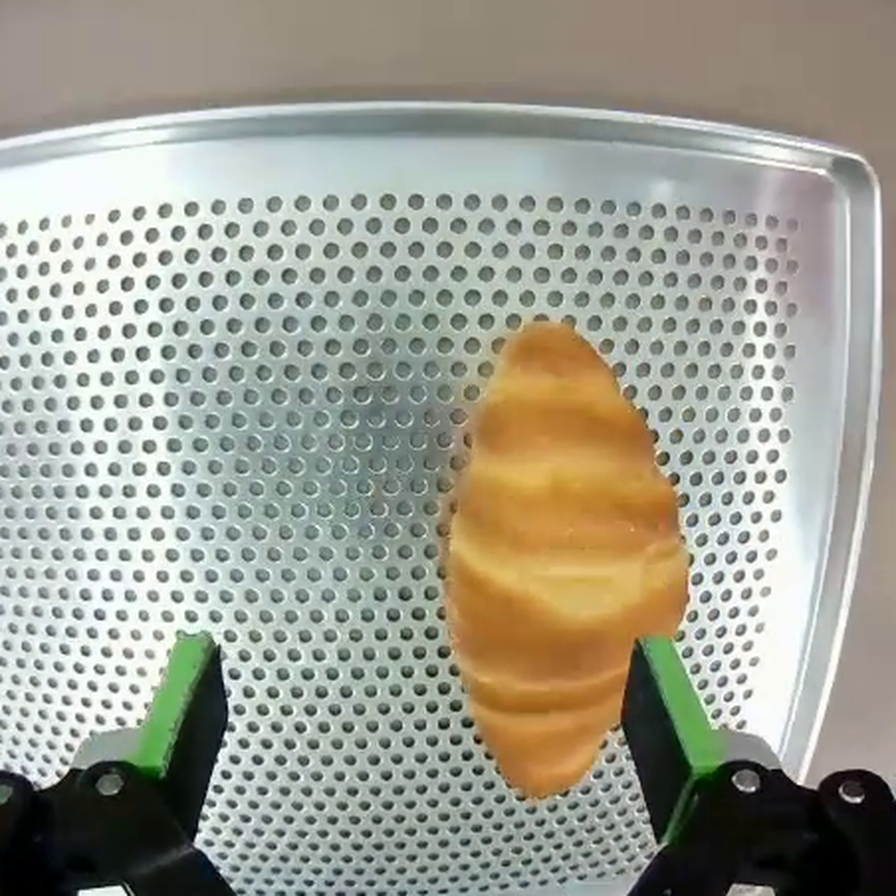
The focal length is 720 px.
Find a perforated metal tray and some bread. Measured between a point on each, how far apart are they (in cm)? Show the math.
Perforated metal tray: at (137, 381), depth ≈ 20.5 cm
Bread: at (565, 560), depth ≈ 17.3 cm
Offset across the image ≈ 13.1 cm
Depth offset = 20.5 − 17.3 = 3.2 cm
Total distance = √(offset across the image² + depth offset²) = √(13.1² + 3.2²) = 13.5 cm
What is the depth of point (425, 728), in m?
0.232
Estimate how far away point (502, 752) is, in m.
0.203
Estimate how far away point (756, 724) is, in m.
0.241
